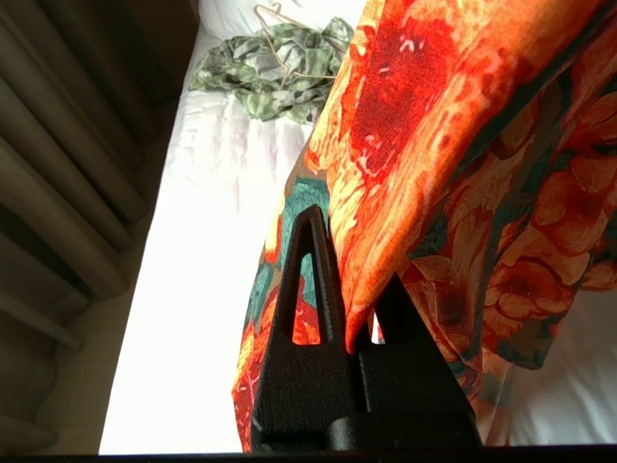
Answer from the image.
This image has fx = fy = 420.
(1) What is the distance between the camera and the spot at pixel (x=44, y=338)?
A. 0.7m B. 1.2m
Solution: B
(2) What is the distance between the camera and the spot at pixel (x=87, y=312)?
A. 1.4m B. 0.7m
Solution: A
(3) What is the distance between the camera and the spot at pixel (x=157, y=75)?
A. 3.3m B. 8.7m C. 5.3m D. 2.0m
Solution: D
(4) What is the distance between the camera and the spot at pixel (x=141, y=97)?
A. 3.6m B. 1.9m C. 7.1m D. 13.8m
Solution: B
(5) What is the distance between the camera and the spot at pixel (x=49, y=191)?
A. 0.5m B. 1.2m C. 2.5m D. 0.3m
Solution: B
